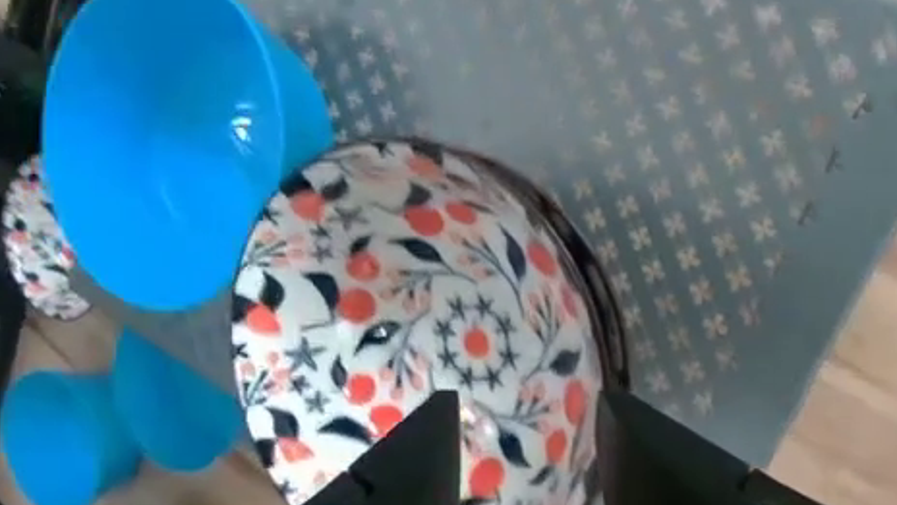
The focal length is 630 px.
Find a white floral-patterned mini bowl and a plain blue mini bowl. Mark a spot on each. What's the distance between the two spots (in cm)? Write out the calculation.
White floral-patterned mini bowl: at (35, 246), depth: about 49.0 cm
Plain blue mini bowl: at (182, 418), depth: about 47.5 cm
Gap across the image: about 18.2 cm
Depth gap = 49.0 - 47.5 = 1.5 cm
Distance = sqrt(gap across the image^2 + depth gap^2) = sqrt(18.2^2 + 1.5^2) = 18.3 cm
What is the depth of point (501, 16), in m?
0.215
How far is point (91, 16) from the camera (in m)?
0.233
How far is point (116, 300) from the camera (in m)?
0.307
